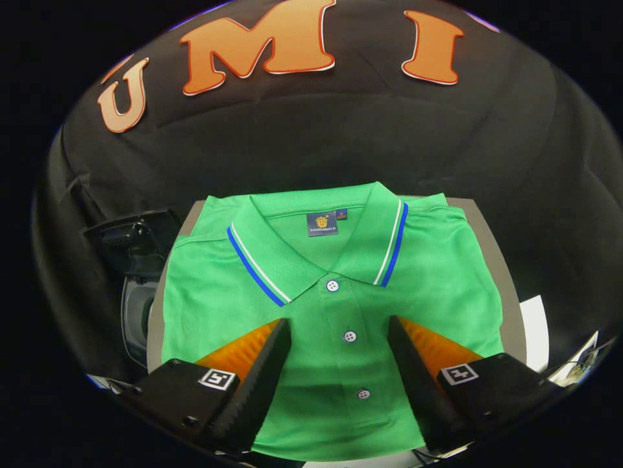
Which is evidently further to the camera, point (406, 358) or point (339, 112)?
point (339, 112)

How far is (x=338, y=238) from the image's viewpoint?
0.207 metres

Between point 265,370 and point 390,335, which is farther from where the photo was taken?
point 390,335

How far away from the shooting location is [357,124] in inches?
18.01

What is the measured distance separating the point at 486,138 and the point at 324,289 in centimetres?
73.5

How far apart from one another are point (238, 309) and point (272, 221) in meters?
0.111

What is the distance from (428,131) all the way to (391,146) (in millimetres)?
124

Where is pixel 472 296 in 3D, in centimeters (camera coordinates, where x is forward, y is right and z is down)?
(14.3, 14.2, 6.3)

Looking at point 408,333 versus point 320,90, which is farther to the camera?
point 320,90

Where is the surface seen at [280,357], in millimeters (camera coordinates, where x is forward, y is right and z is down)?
(117, -23, 92)

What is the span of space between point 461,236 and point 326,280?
15.6cm

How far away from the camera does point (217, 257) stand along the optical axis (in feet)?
0.651

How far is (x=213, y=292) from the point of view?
173mm

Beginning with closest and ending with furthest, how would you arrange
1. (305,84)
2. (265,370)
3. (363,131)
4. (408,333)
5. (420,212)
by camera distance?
(265,370)
(408,333)
(420,212)
(305,84)
(363,131)

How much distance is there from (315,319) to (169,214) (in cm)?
29.4

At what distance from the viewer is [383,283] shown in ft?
0.540

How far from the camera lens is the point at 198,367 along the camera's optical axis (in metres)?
0.071

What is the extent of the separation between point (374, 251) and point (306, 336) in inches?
4.00

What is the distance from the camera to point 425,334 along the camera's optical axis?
0.104 metres

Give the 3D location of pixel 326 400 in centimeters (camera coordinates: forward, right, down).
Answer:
(10.5, 0.5, 13.3)

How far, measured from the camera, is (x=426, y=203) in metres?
0.234

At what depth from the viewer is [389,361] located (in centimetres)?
12.1

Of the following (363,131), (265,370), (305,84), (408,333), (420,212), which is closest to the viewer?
(265,370)
